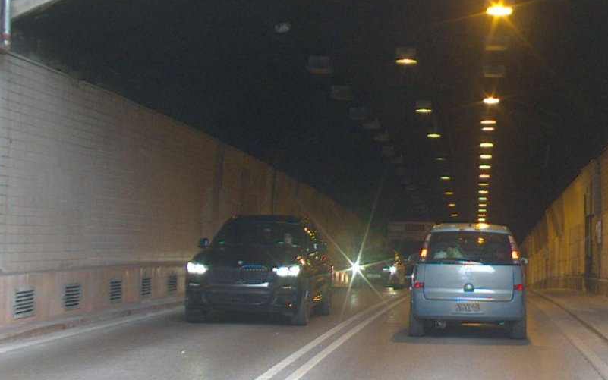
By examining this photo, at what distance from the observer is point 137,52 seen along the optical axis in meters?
21.9

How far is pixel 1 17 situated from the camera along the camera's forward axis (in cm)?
1741

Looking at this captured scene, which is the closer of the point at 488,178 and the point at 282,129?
the point at 282,129

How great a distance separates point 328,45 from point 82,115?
7.01 metres

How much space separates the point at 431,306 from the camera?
16410 millimetres

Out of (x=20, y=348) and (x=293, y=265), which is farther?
(x=293, y=265)

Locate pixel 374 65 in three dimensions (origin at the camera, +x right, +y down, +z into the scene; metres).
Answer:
(1.68, -2.83, 29.38)

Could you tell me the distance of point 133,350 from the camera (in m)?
15.0

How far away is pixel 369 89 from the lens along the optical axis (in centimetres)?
3319

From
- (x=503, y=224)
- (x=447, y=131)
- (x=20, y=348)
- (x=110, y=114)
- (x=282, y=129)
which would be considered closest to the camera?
(x=20, y=348)

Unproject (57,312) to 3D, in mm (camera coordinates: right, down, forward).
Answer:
(-3508, 1688, 18303)

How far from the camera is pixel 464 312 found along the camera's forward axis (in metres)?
16.3

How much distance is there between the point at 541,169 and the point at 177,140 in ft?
75.7

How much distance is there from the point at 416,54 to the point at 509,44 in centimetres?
409

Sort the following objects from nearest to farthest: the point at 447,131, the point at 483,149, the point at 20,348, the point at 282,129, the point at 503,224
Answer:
the point at 20,348 → the point at 503,224 → the point at 282,129 → the point at 447,131 → the point at 483,149

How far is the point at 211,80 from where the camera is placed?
86.4 feet

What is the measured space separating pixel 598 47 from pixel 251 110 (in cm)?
1162

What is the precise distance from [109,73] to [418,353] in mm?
9547

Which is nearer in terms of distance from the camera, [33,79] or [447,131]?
[33,79]

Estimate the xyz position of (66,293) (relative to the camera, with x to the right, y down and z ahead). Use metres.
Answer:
(-3.45, 1.46, 18.68)

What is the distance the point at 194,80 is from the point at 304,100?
6939 millimetres

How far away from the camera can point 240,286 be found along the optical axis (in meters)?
19.0

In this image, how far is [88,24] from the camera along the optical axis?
1902 cm
